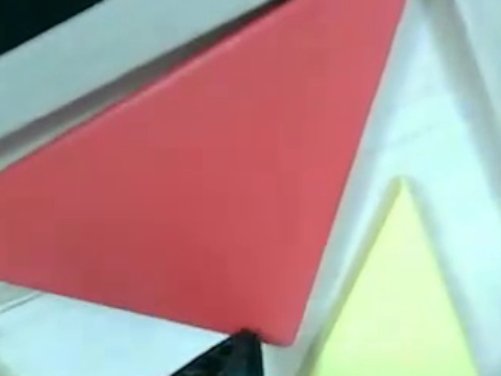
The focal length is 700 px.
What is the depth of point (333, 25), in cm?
10.9
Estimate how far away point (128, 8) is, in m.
0.11
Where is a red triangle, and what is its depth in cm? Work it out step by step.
Position in the image: (184, 207)
Edge pixels: (152, 86), (296, 328)
Size in the image = √((296 - 152)² + (328 - 86)²) = 282 px
True size ≈ 5.1 cm
Depth = focal length · true size / size in the image = 700 · 5.1 / 282 = 12.7 cm
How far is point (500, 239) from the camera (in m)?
0.13
